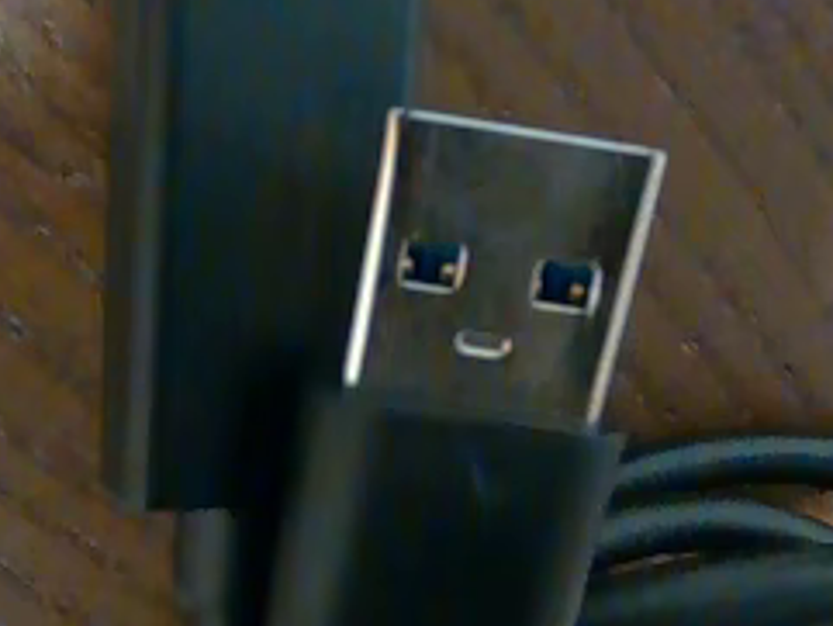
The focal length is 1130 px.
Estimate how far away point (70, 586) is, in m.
0.08
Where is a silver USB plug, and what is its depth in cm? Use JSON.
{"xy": [513, 212], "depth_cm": 5.5}
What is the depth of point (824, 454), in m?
0.09
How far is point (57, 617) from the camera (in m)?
0.08
